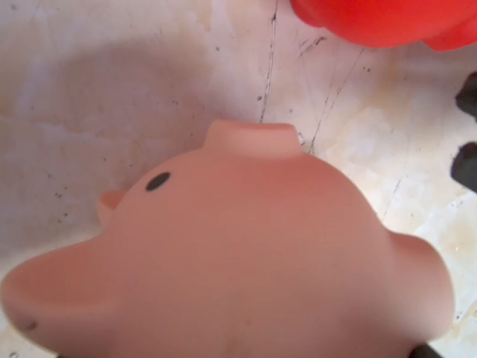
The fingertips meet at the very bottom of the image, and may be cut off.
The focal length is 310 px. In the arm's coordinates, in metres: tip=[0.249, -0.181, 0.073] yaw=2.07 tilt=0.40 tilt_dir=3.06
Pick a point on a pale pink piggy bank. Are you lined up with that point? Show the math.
Pale pink piggy bank: at (276, 329)
Where the gripper would land: (246, 351)
Offset right in the image ≈ 0.000 m
Offset up in the image ≈ 0.024 m
Image right, in the arm's axes = (cos(yaw), sin(yaw)) = (cos(2.07), sin(2.07)) = (-0.479, 0.878)
Image up, in the arm's axes = (-sin(yaw), cos(yaw)) = (-0.878, -0.479)
Move = offset right · image right + offset up · image up = 0.000 · (-0.479, 0.878) + 0.024 · (-0.878, -0.479) = (-0.021, -0.011) m
Target = tip + move = (0.249, -0.181) + (-0.021, -0.011) = (0.228, -0.192) m
Distance to move = √((-0.021)² + (-0.011)²) = 0.024 m
Lined up (within 0.02 m)? 0.024 ≥ 0.02, so no
